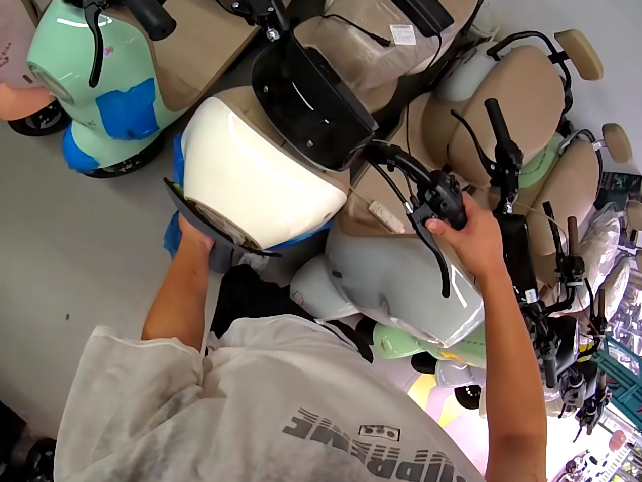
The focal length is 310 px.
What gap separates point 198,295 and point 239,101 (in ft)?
1.051

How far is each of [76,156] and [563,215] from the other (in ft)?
5.599

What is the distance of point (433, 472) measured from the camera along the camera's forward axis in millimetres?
217

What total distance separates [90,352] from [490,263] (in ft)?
1.723

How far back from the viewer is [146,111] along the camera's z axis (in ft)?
2.015

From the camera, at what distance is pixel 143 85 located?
53.4 cm

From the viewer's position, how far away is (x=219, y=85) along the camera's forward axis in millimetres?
1054

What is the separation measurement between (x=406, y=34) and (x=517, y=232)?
1.860 feet

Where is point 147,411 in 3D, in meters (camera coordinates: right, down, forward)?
(-0.152, 0.147, 0.213)

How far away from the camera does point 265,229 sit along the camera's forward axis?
0.564 meters

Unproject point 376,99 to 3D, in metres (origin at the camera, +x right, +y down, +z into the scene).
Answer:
(0.186, -0.472, 0.955)

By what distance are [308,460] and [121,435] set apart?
0.498ft

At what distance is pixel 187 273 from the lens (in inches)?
18.88

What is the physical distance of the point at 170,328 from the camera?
370 mm

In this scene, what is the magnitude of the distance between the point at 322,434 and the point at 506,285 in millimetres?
321

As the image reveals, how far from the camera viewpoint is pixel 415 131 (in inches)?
43.85

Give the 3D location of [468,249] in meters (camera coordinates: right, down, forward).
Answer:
(0.216, 0.008, 0.419)

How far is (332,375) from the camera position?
358mm
